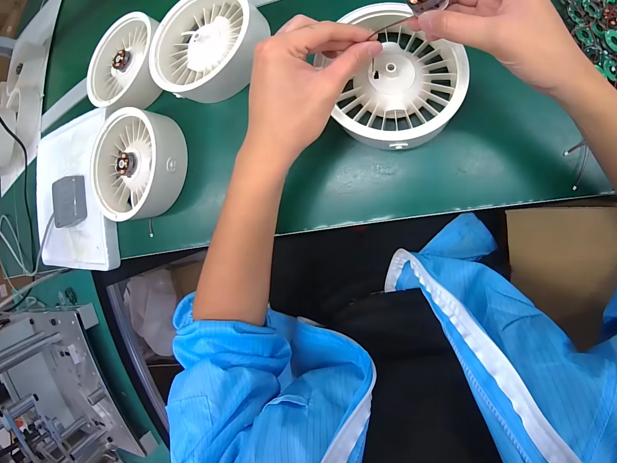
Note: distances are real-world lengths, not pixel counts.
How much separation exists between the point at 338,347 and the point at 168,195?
0.909ft

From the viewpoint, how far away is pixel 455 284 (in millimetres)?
297

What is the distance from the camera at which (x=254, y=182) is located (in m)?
0.26

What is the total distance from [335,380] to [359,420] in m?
0.07

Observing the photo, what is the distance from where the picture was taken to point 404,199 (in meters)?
0.32

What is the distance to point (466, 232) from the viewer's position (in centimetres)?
41.7

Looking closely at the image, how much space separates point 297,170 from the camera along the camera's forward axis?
360 millimetres

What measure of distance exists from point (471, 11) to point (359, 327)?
347mm

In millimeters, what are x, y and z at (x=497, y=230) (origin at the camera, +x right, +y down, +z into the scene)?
(283, -3, 421)

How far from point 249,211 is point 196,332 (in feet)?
0.45

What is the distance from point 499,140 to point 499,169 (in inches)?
1.29

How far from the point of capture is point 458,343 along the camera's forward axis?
0.691 ft

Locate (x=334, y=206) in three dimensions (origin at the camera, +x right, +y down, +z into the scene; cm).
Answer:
(2.9, -2.8, 34.5)

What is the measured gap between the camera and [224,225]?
0.29 meters

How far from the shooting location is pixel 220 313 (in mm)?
325

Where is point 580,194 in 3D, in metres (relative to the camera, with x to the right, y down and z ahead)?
(0.307, -0.046, 0.263)

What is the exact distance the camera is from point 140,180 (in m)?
0.36
